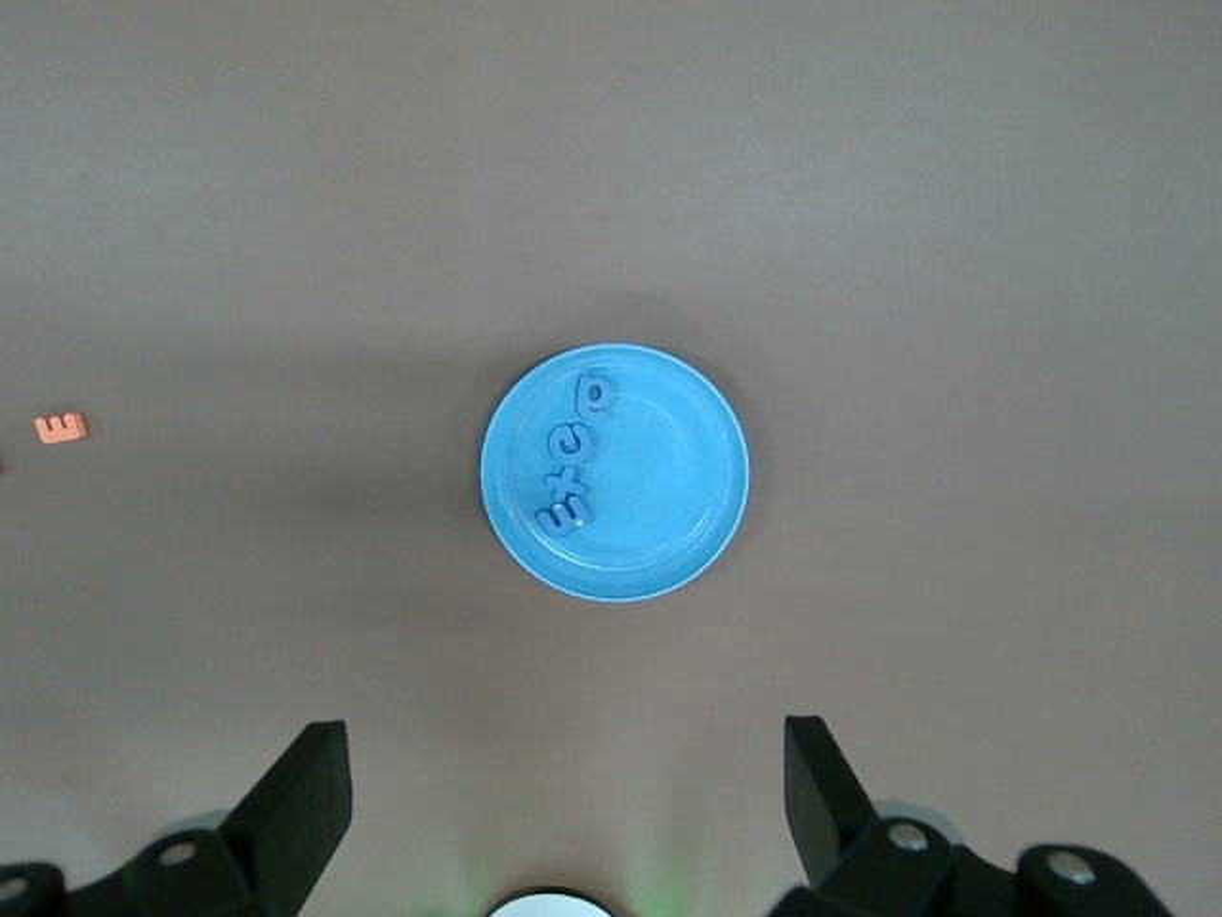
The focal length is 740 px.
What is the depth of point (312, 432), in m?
0.567
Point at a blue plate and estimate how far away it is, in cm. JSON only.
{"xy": [613, 467], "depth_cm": 56.3}
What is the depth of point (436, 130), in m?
0.509
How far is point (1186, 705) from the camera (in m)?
0.605
